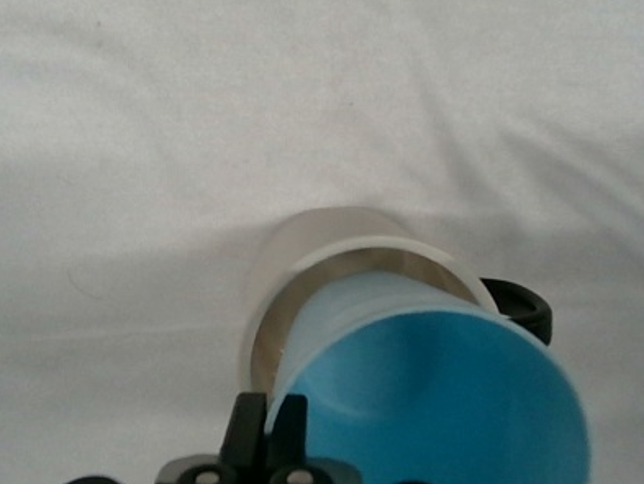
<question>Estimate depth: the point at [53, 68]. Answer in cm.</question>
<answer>Maybe 26.9 centimetres.</answer>
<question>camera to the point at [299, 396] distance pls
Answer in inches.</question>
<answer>Somewhere near 6.4 inches.</answer>
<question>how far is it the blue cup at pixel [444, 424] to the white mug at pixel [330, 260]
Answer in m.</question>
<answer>approx 0.080 metres</answer>
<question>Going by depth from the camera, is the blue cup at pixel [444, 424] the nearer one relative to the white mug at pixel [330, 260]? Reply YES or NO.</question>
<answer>YES</answer>
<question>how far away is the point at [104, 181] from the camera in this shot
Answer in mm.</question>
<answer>I'd estimate 282 millimetres.</answer>
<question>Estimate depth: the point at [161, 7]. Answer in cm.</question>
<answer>Roughly 26.9 centimetres from the viewpoint.</answer>
